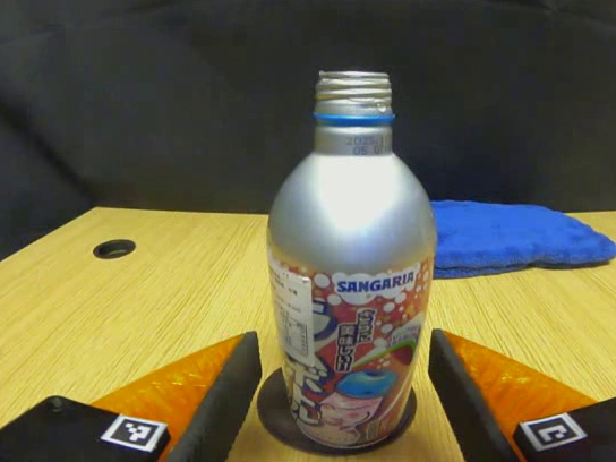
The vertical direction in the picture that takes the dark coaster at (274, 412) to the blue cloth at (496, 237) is up.
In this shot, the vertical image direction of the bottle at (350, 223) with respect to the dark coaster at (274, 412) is up.
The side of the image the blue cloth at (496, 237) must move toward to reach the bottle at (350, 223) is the left.
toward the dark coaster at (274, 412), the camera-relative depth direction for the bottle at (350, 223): farther
